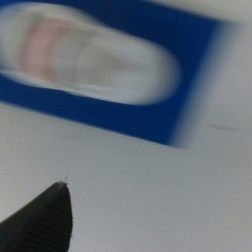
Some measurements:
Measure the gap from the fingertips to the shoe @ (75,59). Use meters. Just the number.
0.156
